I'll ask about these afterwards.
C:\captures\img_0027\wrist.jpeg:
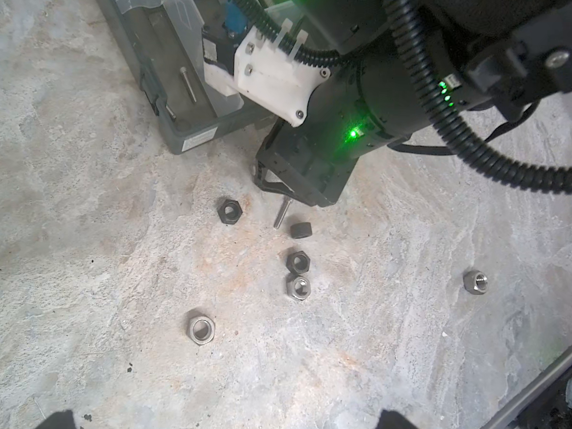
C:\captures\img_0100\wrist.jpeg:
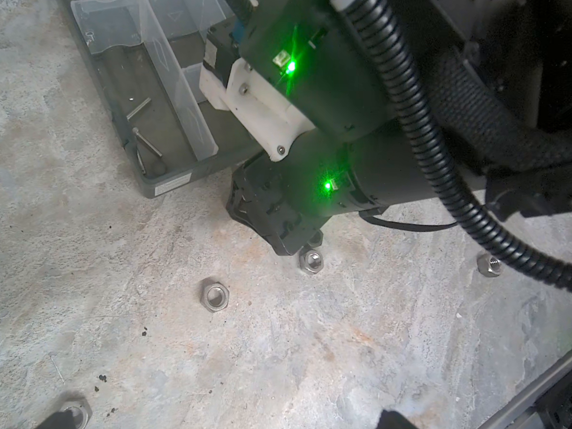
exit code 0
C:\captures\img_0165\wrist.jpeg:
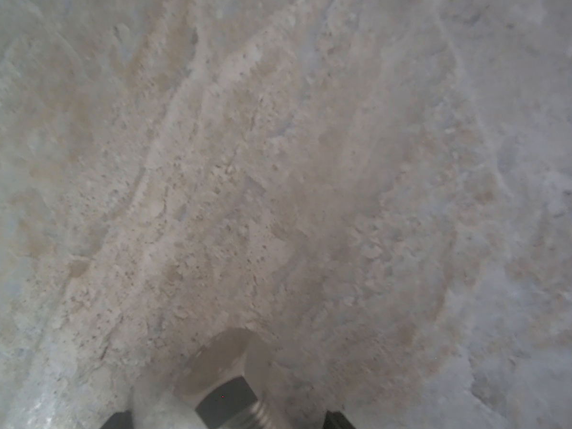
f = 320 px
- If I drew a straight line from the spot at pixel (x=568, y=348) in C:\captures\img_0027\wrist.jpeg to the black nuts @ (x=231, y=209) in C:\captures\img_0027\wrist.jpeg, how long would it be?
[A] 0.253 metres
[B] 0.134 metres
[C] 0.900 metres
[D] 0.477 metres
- D
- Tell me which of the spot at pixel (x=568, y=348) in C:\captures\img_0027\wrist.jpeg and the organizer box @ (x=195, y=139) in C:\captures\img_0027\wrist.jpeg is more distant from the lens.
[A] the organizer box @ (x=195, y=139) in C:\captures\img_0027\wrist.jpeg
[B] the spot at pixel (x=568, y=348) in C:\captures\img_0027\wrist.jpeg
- B
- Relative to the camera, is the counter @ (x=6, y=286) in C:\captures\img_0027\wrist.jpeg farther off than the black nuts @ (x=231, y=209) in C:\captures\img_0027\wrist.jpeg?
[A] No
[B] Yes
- A
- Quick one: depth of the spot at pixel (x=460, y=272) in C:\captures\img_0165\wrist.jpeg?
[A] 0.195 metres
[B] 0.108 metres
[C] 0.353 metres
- B
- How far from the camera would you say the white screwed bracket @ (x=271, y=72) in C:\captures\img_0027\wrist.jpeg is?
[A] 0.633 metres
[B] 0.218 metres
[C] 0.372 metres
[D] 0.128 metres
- B
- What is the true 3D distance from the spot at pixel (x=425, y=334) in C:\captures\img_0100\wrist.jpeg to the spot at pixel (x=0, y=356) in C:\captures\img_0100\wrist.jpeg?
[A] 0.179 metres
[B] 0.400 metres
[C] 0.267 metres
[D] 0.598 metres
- B
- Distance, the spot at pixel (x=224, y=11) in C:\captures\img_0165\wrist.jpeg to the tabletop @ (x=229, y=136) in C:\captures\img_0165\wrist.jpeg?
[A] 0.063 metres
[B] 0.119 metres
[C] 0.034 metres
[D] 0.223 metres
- C
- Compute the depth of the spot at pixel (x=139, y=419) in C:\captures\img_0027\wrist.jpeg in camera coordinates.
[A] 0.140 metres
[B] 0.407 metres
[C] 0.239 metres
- C
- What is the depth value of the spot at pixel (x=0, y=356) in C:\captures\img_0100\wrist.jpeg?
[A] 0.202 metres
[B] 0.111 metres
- A
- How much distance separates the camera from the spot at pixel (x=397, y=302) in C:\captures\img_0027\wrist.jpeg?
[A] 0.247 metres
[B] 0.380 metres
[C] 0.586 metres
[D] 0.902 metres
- B
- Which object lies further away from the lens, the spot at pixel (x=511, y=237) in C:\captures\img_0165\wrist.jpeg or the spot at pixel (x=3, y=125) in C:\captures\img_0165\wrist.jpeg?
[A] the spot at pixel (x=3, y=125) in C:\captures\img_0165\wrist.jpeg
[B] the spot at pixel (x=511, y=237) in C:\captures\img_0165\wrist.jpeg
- B
